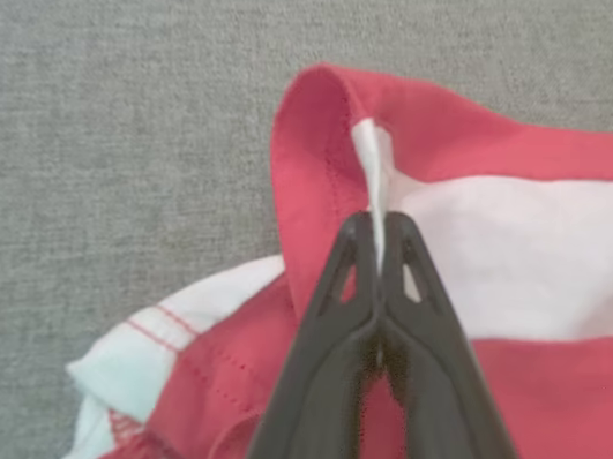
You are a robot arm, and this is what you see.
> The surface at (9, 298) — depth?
~4.8 in.
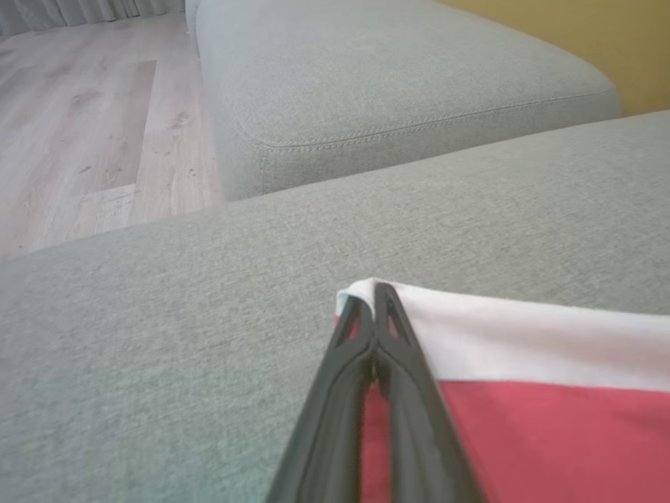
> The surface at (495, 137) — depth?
~15.3 in.
